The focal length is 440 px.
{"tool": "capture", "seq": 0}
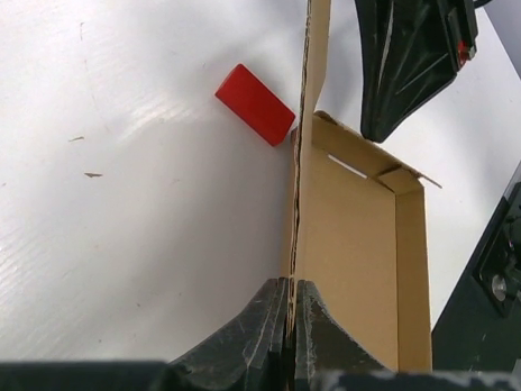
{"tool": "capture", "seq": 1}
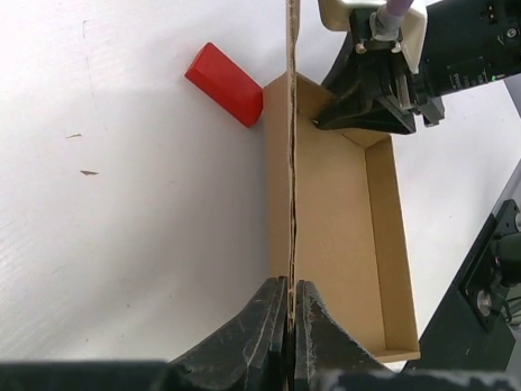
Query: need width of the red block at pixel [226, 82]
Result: 3.1 centimetres.
